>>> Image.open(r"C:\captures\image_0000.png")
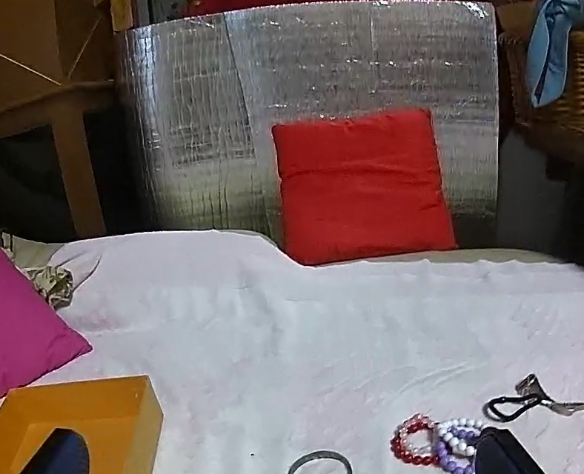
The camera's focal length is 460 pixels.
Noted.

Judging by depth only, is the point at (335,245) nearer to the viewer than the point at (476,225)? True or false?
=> True.
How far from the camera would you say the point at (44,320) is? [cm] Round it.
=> 65
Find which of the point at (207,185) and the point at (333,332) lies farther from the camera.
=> point at (207,185)
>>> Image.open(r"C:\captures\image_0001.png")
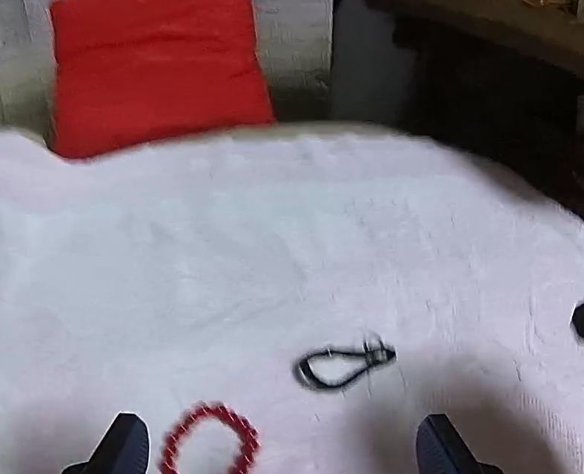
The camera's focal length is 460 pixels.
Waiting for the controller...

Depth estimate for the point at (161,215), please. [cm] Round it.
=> 47
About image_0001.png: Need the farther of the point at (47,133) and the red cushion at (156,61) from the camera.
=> point at (47,133)
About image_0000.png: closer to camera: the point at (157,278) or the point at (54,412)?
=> point at (54,412)
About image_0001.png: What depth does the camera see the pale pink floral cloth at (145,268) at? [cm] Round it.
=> 40
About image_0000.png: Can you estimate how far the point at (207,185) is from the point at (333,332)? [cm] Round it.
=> 73
